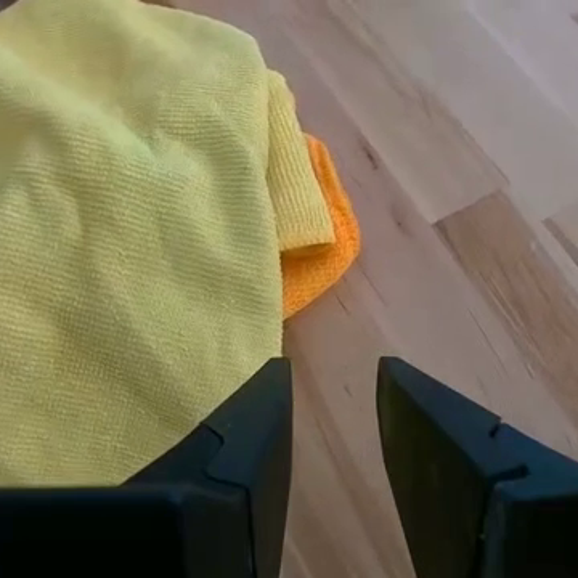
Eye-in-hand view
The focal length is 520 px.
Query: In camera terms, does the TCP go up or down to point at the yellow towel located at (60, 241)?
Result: In the wrist camera image, pointing straight at the yellow towel located at (60, 241) requires the gripper to move up.
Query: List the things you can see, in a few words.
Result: yellow cloth, orange cloth, black gripper jaws
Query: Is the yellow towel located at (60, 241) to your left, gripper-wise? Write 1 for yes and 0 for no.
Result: 1
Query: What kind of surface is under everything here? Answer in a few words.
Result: a light wooden surface
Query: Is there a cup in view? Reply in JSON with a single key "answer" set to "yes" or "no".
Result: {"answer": "no"}
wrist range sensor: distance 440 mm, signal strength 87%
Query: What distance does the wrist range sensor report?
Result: The wrist range sensor reports a distance of 440 mm.
